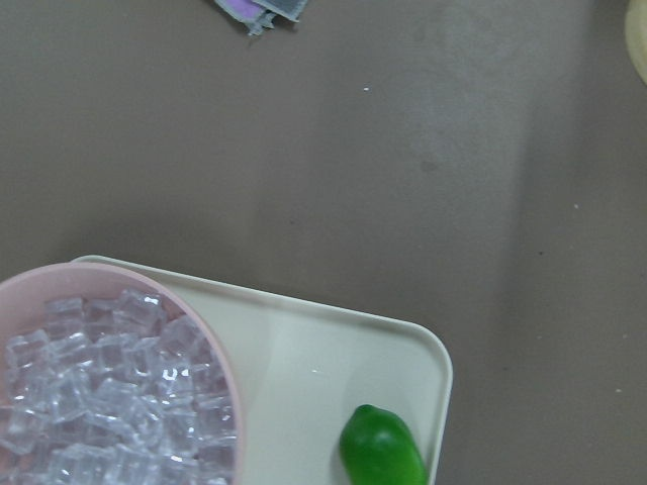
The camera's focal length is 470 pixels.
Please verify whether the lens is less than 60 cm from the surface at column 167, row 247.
Yes
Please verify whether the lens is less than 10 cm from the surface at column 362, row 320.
No
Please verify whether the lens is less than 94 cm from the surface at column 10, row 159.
Yes
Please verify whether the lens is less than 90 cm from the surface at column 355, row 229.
Yes
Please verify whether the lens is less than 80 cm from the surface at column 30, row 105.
Yes
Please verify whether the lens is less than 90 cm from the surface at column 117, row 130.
Yes
